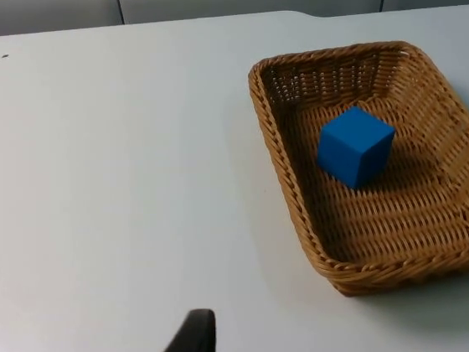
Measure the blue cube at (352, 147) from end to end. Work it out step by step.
Real size ≈ 6.9 cm
Endpoints: (336, 177), (370, 116)
Size in the image = √((370 − 336)² + (177 − 116)²) = 70 px
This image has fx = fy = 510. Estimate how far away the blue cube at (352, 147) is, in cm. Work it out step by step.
Depth = focal length × real size ÷ size in the image = 510 × 6.9 ÷ 70 = 50.3 cm
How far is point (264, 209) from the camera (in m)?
0.518
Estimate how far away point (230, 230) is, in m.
0.502
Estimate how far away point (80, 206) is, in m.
0.529
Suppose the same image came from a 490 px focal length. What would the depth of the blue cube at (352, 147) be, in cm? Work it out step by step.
Depth = focal length × real size ÷ size in the image = 490 × 6.9 ÷ 70 = 48.3 cm
